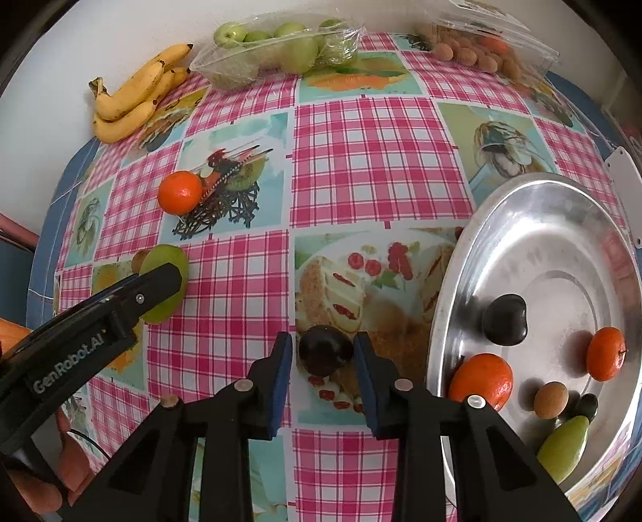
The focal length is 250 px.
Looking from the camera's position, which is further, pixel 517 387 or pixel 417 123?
pixel 417 123

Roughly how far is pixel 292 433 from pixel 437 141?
0.22m

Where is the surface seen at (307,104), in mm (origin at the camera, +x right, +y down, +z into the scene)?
(-11, -153, 181)

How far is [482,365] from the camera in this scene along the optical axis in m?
0.09

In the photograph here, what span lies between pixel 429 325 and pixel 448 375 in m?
0.03

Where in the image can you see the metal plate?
[562, 225]

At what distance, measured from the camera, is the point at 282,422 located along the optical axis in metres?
0.13

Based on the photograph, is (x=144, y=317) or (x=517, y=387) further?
(x=144, y=317)

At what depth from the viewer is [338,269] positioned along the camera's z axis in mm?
144

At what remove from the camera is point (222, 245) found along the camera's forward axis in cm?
16.2

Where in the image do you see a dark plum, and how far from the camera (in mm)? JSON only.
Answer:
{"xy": [326, 350], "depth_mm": 115}

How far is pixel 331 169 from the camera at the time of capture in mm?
161

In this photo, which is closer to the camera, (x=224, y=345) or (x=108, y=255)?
(x=224, y=345)

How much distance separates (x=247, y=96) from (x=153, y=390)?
291 mm

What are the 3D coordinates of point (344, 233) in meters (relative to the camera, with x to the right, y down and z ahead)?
(0.015, -0.026, 0.148)

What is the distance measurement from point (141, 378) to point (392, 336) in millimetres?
196

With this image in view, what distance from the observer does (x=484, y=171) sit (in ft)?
0.46

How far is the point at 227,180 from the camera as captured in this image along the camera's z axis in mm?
177

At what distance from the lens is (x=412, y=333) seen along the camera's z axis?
0.420ft
